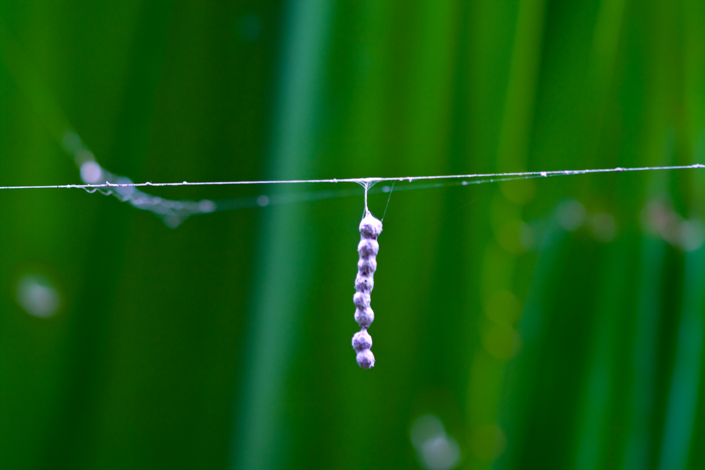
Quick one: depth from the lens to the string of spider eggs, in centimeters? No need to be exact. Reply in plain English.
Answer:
It's 12 cm away.
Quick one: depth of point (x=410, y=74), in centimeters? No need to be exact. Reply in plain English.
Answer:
It's 16 cm away.
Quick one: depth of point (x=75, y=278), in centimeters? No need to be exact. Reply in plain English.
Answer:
It's 16 cm away.
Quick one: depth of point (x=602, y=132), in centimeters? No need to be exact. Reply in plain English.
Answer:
It's 16 cm away.
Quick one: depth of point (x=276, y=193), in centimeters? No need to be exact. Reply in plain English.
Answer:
It's 16 cm away.
